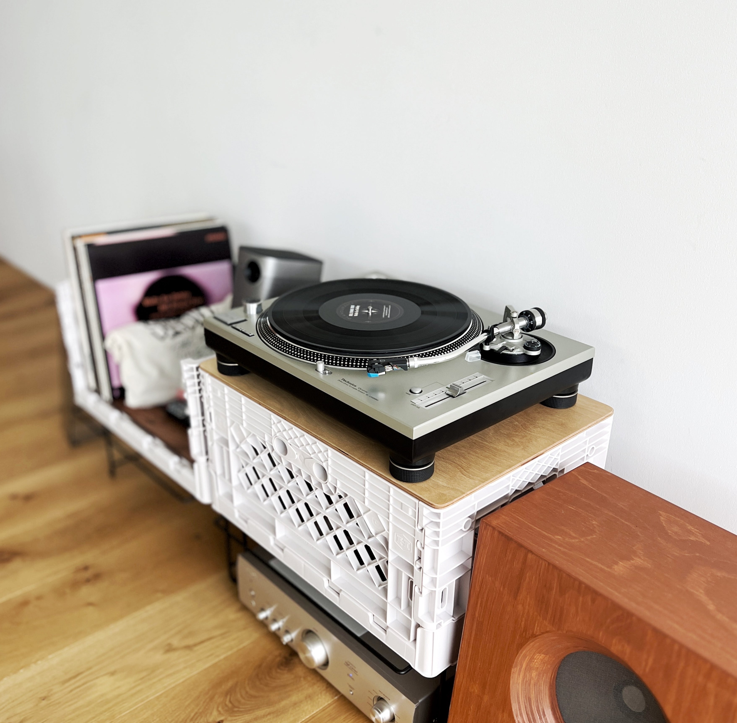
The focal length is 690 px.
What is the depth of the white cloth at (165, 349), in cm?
158.5
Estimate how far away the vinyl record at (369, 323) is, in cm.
101.6
